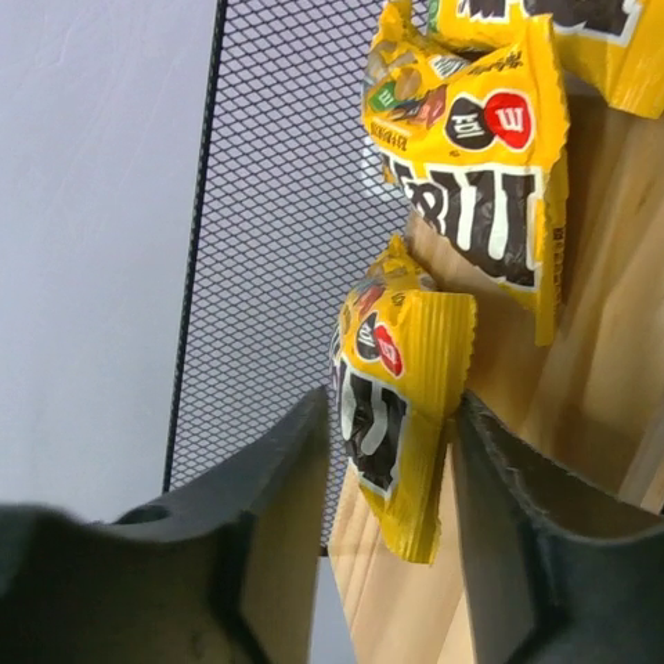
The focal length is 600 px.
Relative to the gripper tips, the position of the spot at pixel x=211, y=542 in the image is lower.
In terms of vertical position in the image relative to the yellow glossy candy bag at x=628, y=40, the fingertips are further down.
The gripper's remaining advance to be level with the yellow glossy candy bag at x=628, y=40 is 2.5 centimetres.
